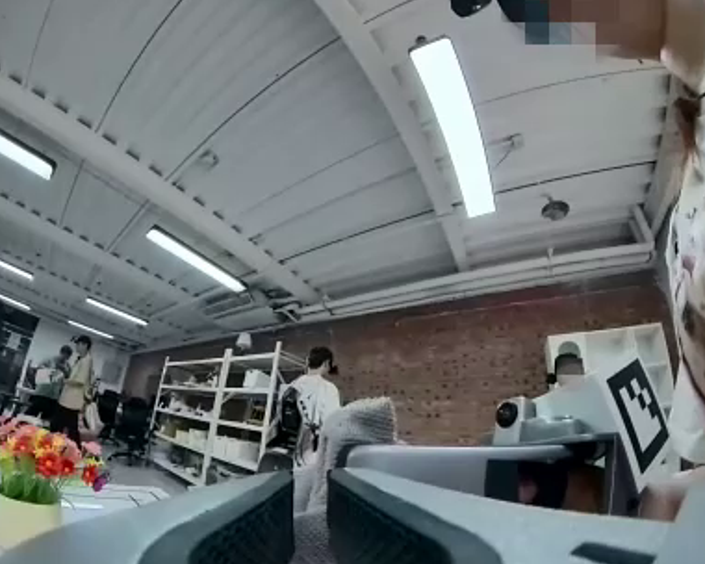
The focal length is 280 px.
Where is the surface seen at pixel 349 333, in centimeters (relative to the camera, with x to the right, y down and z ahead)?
(-2.7, 65.4, 359.0)

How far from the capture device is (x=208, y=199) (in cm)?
250.5

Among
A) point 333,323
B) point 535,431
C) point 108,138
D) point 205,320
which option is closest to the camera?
point 535,431

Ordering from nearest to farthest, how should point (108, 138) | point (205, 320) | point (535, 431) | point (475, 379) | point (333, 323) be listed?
point (535, 431), point (108, 138), point (475, 379), point (333, 323), point (205, 320)

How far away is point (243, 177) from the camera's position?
2.313 m

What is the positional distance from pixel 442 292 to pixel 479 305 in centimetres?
43.7

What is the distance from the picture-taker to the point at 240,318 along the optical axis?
4.164m

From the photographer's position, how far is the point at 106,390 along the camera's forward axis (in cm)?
436.5

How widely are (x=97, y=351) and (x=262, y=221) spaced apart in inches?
204.24

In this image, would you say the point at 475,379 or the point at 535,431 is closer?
the point at 535,431

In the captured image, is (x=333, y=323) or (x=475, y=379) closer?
(x=475, y=379)

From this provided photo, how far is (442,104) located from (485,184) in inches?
24.71

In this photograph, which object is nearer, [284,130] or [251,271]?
[284,130]

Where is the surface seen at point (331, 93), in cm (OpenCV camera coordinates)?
(-10.3, -123.5, 172.2)

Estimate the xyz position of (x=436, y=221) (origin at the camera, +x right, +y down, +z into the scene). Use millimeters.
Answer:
(722, -522, 2434)

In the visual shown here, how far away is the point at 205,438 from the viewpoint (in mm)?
3068

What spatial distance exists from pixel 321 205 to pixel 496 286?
1.920 metres

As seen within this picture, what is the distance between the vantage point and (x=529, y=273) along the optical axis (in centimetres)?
260.5

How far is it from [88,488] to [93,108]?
102.15 inches

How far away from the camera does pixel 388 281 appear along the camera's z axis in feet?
11.866

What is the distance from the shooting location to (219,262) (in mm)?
3444

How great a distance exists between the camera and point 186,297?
4191 millimetres

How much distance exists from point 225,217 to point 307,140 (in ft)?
4.148
